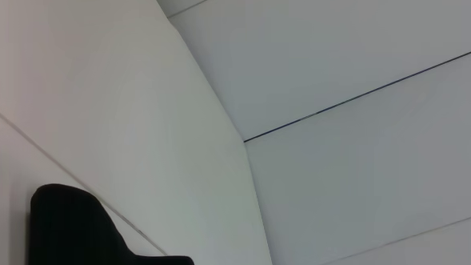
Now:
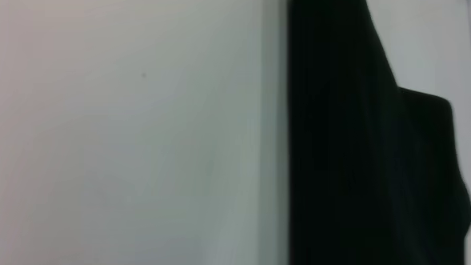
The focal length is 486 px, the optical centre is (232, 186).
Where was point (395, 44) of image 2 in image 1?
[165, 223]
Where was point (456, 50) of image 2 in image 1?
[232, 196]
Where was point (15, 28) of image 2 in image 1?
out of view
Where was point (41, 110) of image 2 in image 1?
out of view
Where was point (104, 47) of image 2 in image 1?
out of view
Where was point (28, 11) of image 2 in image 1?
out of view
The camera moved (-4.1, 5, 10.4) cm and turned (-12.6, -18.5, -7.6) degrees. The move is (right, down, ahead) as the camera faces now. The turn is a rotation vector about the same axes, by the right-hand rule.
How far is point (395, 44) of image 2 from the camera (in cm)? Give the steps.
Same point in image 1: (165, 223)
Lens distortion: small
Corrected for the turn = (165, 223) rotated by (12.6, 18.5, 7.6) degrees = (327, 116)
Parallax in y = 116 - 44 = 72 px
Pixels from centre = 116 - 186 = -70 px
Depth = (focal length * move down - pixels from centre * move ahead) / parallax = (486 * 5 - (-70) * 10.4) / 72 = (2430 - (-728)) / 72 = 3158 / 72 = 43.9 cm
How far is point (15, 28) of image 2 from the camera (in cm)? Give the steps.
Same point in image 1: out of view, so can't triangulate
Depth: about 12.2 cm
